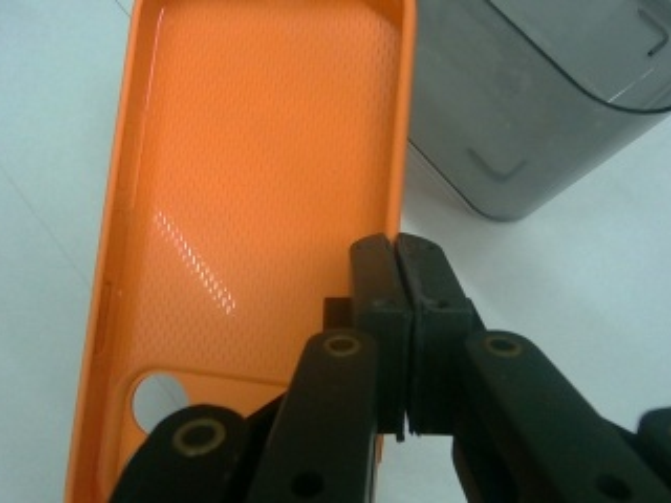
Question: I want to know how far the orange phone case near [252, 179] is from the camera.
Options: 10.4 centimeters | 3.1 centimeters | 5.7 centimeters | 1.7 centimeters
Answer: 10.4 centimeters

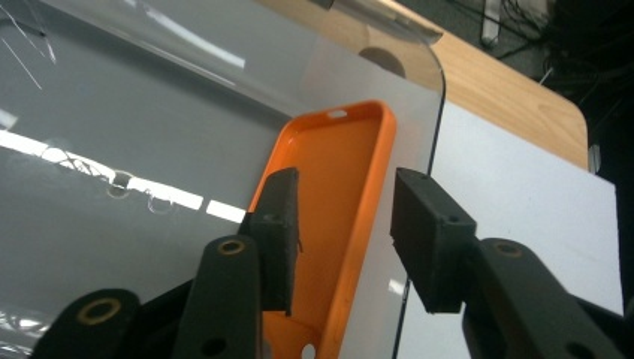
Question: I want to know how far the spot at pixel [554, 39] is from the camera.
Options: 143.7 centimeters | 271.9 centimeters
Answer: 143.7 centimeters

